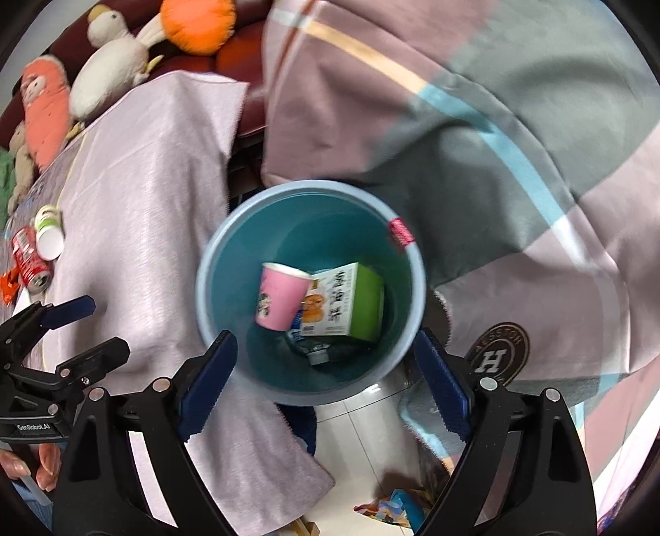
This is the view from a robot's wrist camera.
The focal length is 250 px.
Question: Does the bin at pixel column 215, row 256 or pixel column 293, row 55 sit farther from the camera? Answer in a sentence.
Answer: The bin at pixel column 215, row 256 is deeper.

Question: How far do you reckon the bin at pixel column 215, row 256 is from pixel column 302, row 317? Tell me briefly.
Answer: Best guess: 15.7 centimeters.

Question: Report the depth value at pixel column 511, row 187. Answer in a sentence.
Answer: That's 12.4 centimeters.

Question: I wonder if pixel column 278, row 305 is further away from the camera than pixel column 476, row 342. Write 1 for yes and 0 for no.
Answer: 1

Question: What's the depth to pixel column 515, row 205? Tell me briefly.
Answer: 12.7 centimeters or so.

Question: the depth at pixel column 302, row 317? Tell me briefly.
Answer: Looks like 36.1 centimeters.

Question: At what distance from the camera does pixel column 291, row 196 appear? Tell me briefly.
Answer: Looks like 27.8 centimeters.

